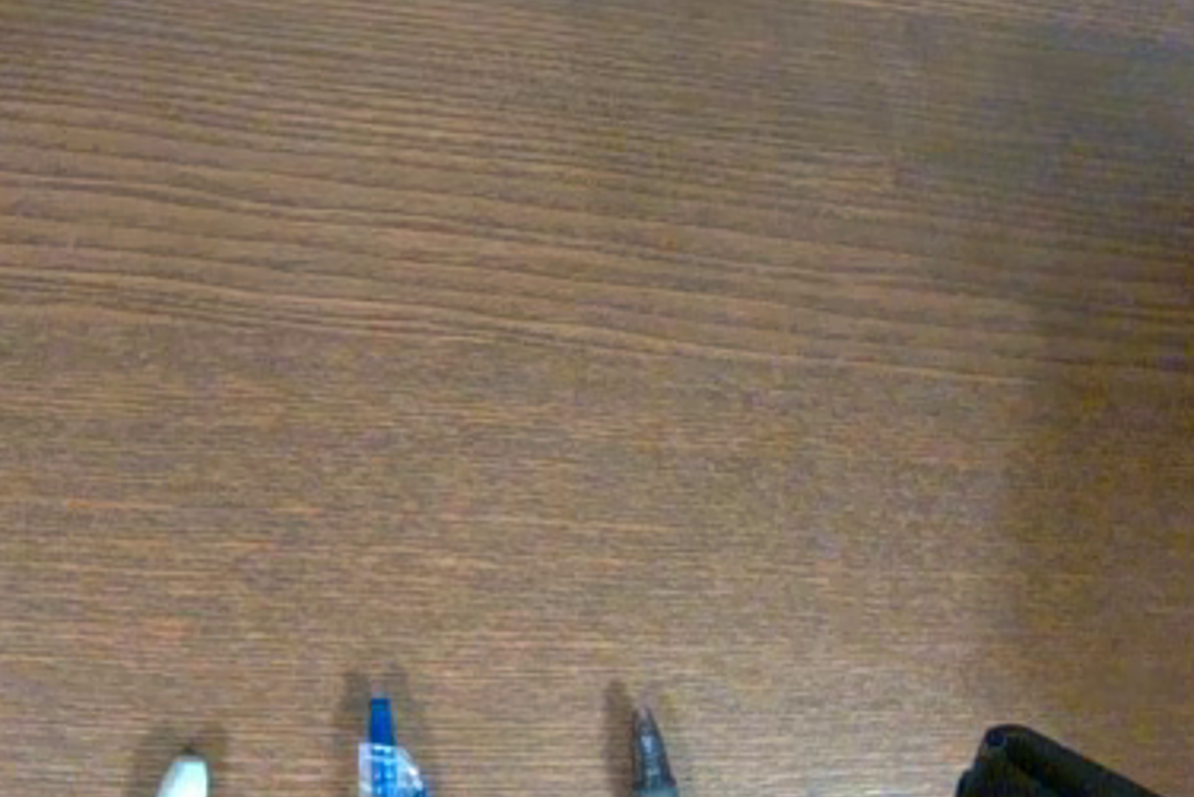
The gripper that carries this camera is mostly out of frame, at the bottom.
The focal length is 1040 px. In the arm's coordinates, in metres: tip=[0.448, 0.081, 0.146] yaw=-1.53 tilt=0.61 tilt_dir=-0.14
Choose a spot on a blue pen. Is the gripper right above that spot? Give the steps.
Blue pen: pixel (392, 785)
Going straight down, the gripper lands at: (389, 653)
Error right in the image ≈ 0.001 m
Error up in the image ≈ -0.029 m
Image right, in the arm's axes = (cos(yaw), sin(yaw)) = (cos(-1.53), sin(-1.53)) = (0.041, -0.999)
Image up, in the arm's axes = (-sin(yaw), cos(yaw)) = (0.999, 0.041)
Move = error right · image right + error up · image up = 0.001 · (0.041, -0.999) + (-0.029) · (0.999, 0.041) = (-0.029, -0.002) m
Target = tip + move = (0.448, 0.081) + (-0.029, -0.002) = (0.419, 0.079) m
Length of the move = √((-0.029)² + (-0.002)²) = 0.029 m
Lined up (within 0.02 m)? 0.029 ≥ 0.02, so no
